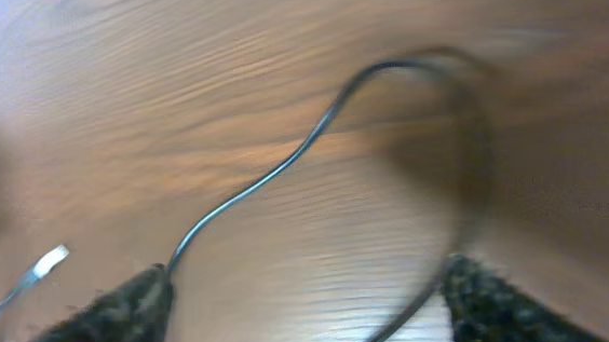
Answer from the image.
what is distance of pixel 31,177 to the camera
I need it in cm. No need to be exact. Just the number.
36
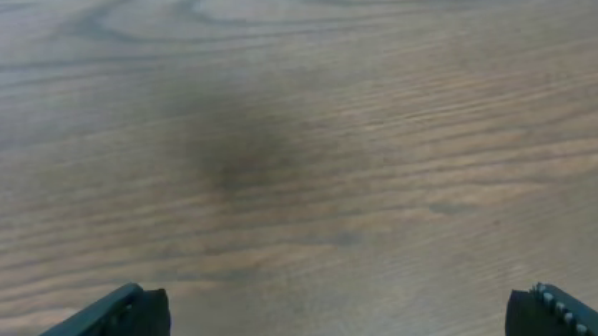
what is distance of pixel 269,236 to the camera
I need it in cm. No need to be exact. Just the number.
35
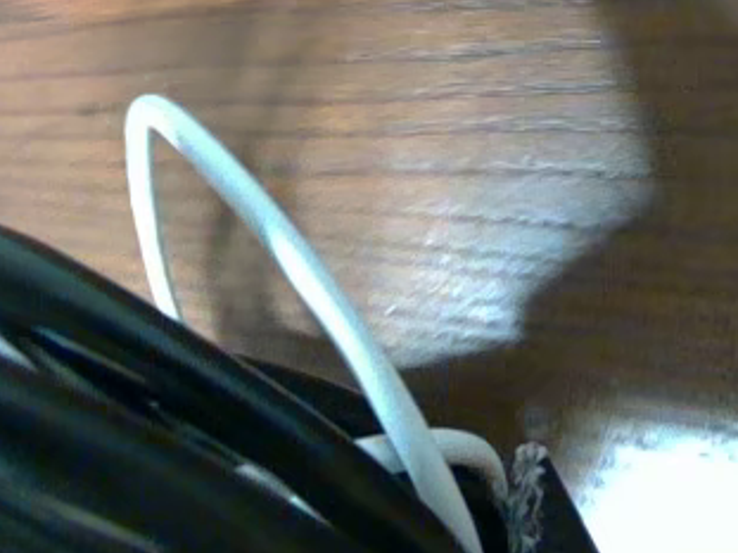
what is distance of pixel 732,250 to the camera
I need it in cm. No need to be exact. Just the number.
9
